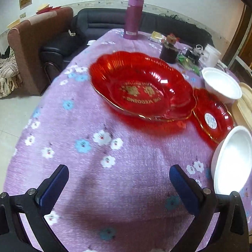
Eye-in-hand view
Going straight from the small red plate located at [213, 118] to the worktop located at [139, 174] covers 23.7cm.
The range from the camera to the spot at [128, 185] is 14.5cm.
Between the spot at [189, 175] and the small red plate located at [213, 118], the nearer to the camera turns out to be the spot at [189, 175].
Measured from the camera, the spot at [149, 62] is 25.2cm away.
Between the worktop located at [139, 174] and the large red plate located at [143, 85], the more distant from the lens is the large red plate.
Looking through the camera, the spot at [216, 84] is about 30.5cm away.
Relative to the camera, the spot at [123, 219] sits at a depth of 11.8cm.
